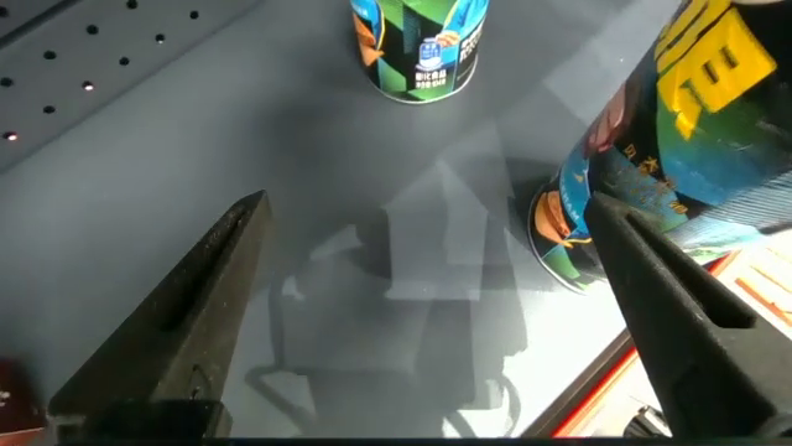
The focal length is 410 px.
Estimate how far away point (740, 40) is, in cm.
7.1
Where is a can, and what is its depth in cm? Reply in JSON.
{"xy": [418, 35], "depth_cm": 17.8}
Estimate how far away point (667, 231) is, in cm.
10.7
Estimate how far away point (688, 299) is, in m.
0.084
